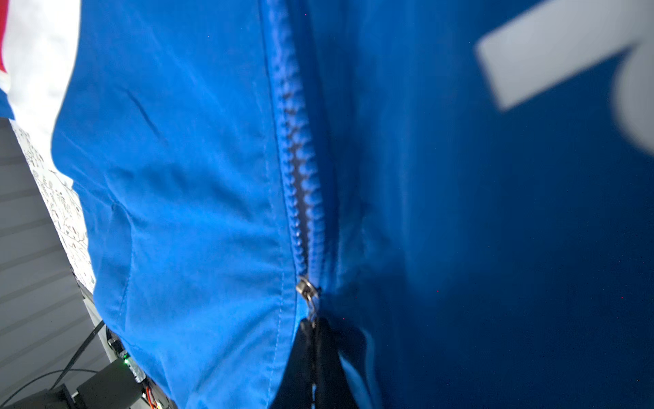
Can you tell if the spot at pixel (237, 94) is closer to the camera than the spot at pixel (92, 152)?
Answer:
yep
Depth estimate for the spot at pixel (62, 227), please. Reply in plain English.
Answer:
The camera is 0.370 metres from the spot at pixel (62, 227).
When you look at this photo, can you tell me which of the two, the spot at pixel (128, 215) or the spot at pixel (202, 215), is positioned farther away from the camera that took it? Reply in plain English.
Answer:
The farther one is the spot at pixel (128, 215).
If I'm looking through this camera, how far away is the spot at pixel (269, 139)? Reply in plain English.
Answer:
Somewhere near 0.067 metres.
In this picture, how far from the camera is the spot at pixel (215, 224)? Reply in plain English.
Answer:
I'd say 0.092 metres.
